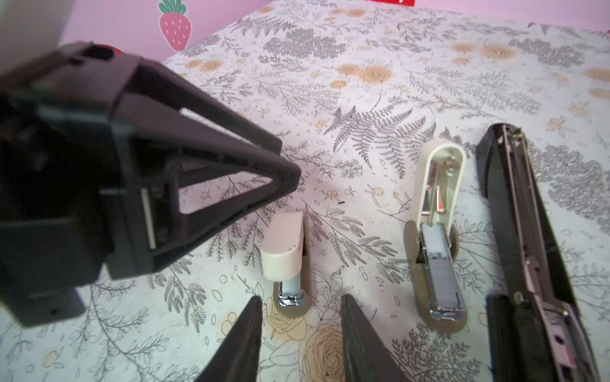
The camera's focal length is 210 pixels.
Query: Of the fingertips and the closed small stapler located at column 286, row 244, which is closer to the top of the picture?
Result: the closed small stapler located at column 286, row 244
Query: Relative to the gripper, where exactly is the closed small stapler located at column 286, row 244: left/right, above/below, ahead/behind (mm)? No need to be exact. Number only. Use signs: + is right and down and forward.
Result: [-7, -7, +31]
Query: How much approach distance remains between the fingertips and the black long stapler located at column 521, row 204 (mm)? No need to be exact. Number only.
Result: 63
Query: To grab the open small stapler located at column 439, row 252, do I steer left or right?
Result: right
